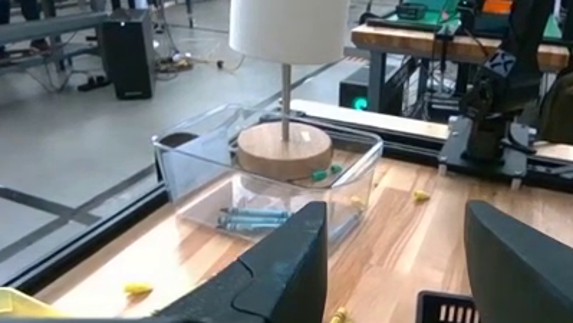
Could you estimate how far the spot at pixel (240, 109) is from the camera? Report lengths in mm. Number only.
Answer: 710
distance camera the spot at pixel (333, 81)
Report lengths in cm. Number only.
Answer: 370.4
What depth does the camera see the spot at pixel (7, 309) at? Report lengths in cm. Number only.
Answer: 38.6
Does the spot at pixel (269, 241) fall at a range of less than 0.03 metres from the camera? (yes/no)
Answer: No.
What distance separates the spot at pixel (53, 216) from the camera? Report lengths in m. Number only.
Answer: 2.270
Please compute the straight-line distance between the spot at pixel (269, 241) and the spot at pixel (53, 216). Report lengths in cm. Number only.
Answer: 242.5
